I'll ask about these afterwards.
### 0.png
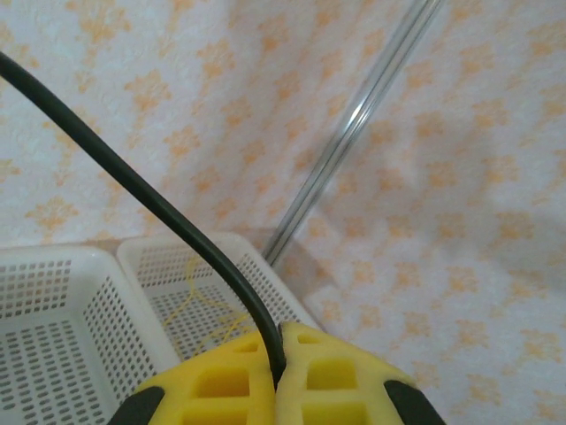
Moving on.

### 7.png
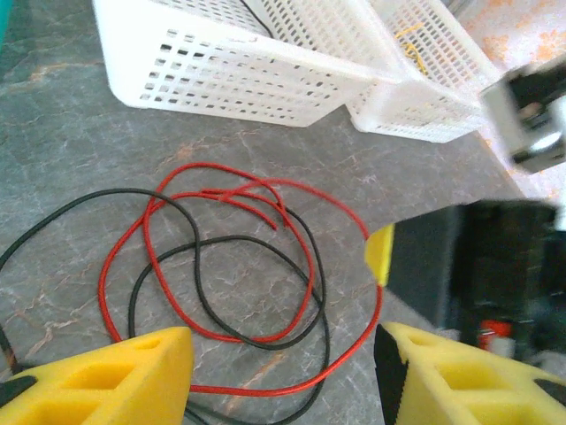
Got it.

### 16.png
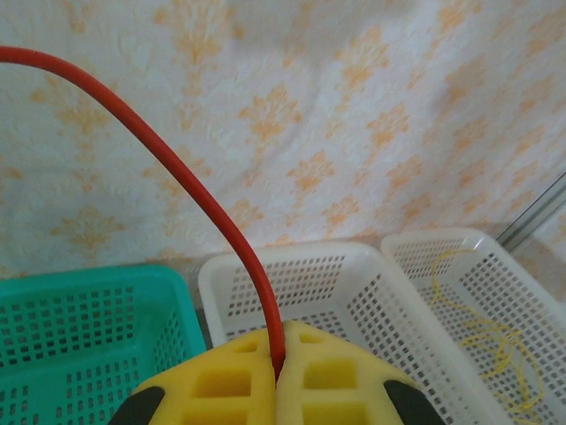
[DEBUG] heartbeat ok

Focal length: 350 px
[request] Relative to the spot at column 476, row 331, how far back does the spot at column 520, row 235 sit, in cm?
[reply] Roughly 13.4 cm.
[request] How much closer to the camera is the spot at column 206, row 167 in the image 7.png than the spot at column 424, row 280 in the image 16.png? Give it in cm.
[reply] 34.2 cm.
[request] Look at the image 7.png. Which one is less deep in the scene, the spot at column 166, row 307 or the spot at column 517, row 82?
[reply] The spot at column 517, row 82.
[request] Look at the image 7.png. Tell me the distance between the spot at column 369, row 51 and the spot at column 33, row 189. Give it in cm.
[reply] Roughly 29.7 cm.
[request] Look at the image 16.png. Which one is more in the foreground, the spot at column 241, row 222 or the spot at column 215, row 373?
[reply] The spot at column 215, row 373.
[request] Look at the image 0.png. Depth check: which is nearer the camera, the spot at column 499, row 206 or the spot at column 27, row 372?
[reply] The spot at column 27, row 372.
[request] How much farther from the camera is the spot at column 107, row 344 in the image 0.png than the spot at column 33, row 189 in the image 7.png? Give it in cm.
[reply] 25.7 cm.
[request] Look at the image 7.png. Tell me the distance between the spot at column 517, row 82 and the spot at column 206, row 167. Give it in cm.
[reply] Roughly 20.8 cm.
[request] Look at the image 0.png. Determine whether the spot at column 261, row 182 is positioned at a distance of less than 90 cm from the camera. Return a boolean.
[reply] True
